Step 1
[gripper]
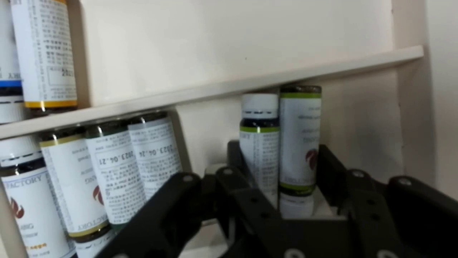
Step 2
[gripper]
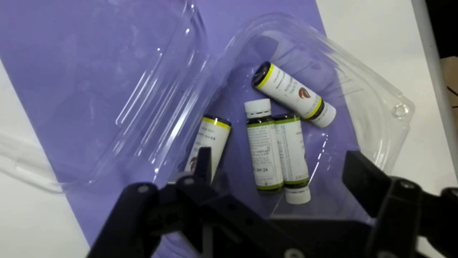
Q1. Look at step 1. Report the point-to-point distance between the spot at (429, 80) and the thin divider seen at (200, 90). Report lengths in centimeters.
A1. 12.6

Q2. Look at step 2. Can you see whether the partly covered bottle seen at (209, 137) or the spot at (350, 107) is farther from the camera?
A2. spot at (350, 107)

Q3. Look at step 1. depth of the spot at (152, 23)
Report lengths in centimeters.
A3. 15.3

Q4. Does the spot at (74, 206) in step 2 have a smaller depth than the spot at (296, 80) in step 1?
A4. nope

